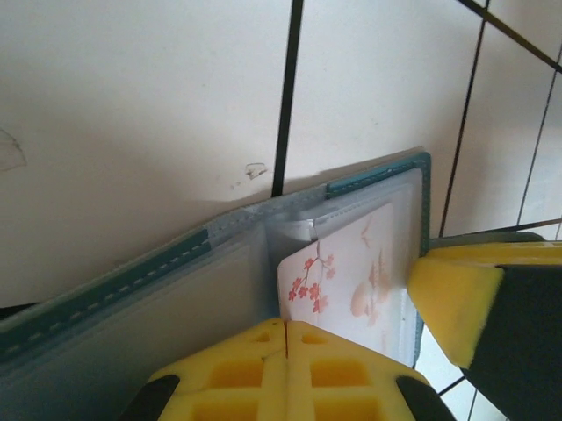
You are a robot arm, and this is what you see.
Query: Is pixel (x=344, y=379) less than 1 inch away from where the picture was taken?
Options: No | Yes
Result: No
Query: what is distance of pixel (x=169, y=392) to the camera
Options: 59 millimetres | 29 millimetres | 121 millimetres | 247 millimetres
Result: 59 millimetres
